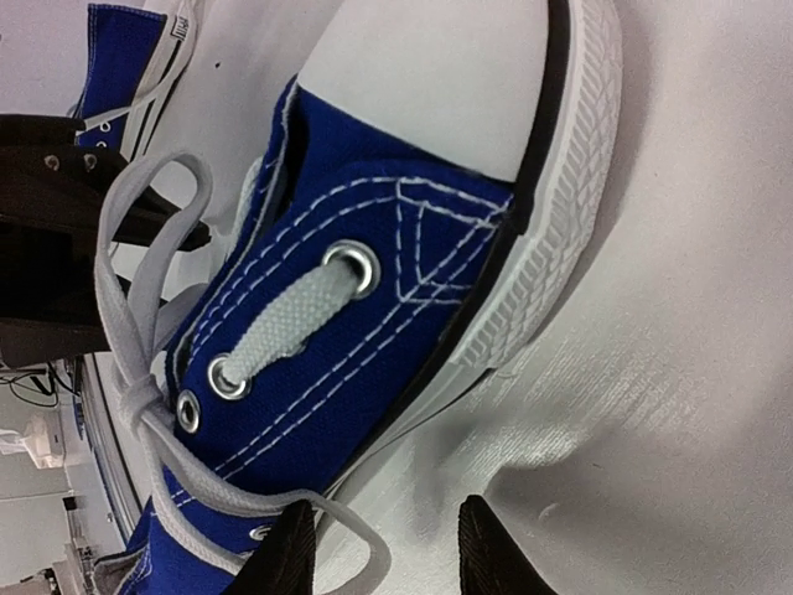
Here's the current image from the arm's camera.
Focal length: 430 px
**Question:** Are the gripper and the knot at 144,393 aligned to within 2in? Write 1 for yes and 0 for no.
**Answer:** 0

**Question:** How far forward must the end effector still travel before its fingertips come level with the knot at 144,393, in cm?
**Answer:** 0.7cm more.

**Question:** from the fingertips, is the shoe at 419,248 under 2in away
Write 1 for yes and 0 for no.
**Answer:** 0

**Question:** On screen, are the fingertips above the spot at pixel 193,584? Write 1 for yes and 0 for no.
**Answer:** 1.

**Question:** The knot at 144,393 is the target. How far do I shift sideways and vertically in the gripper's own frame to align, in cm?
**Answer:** Go 5.9cm left and 2.9cm up.

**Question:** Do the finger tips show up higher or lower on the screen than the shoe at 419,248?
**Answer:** The finger tips are lower in the shot.

